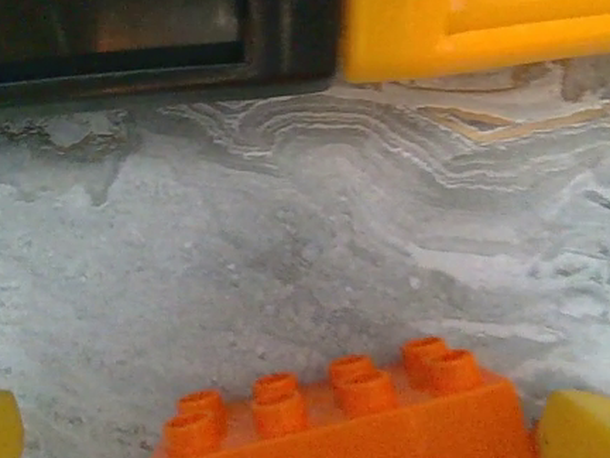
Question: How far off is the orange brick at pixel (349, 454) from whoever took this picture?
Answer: 0.092 m

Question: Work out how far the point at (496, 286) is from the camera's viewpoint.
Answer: 0.128 m

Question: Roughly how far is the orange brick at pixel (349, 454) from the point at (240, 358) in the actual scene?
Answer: 0.038 m

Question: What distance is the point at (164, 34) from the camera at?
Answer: 0.088 m

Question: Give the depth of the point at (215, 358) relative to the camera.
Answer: 0.122 m

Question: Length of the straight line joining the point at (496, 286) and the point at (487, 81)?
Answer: 0.047 m

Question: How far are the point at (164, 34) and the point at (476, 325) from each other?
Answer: 0.090 m

